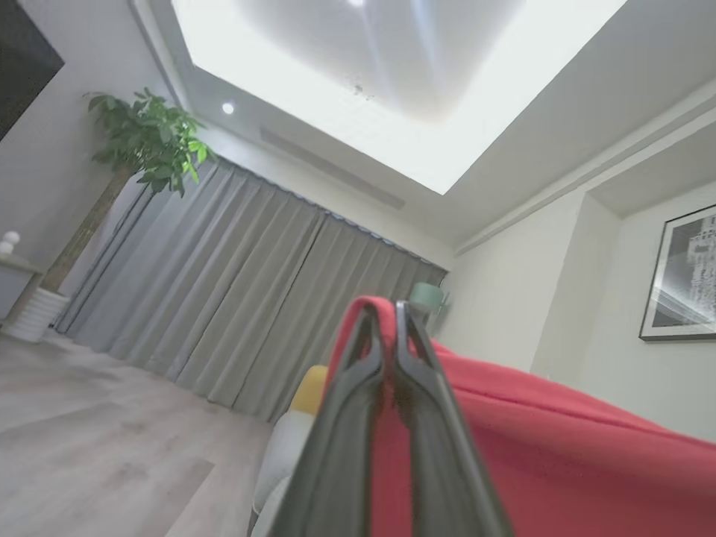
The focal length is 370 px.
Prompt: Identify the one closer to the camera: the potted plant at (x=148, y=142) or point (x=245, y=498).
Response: Point (x=245, y=498)

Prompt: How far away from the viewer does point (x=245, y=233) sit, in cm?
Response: 358.3 cm

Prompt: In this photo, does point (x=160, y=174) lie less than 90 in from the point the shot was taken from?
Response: No

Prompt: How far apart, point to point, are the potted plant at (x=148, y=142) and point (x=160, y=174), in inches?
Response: 9.2 in

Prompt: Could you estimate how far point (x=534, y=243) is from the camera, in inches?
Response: 90.8 in

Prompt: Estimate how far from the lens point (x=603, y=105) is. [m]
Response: 1.768 m

